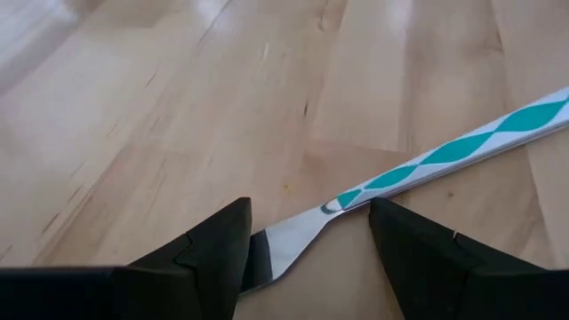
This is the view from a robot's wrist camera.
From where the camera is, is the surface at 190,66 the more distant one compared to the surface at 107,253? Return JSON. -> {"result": true}
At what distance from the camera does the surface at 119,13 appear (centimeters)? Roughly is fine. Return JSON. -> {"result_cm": 23}
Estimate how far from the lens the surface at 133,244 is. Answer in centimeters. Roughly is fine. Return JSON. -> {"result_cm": 12}
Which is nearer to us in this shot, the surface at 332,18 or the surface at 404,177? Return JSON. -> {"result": "surface at 404,177"}
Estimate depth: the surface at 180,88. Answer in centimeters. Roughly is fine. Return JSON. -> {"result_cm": 17}
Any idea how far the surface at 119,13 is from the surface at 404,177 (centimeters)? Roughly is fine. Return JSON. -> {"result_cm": 25}
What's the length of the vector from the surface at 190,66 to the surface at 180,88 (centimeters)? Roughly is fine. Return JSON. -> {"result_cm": 2}
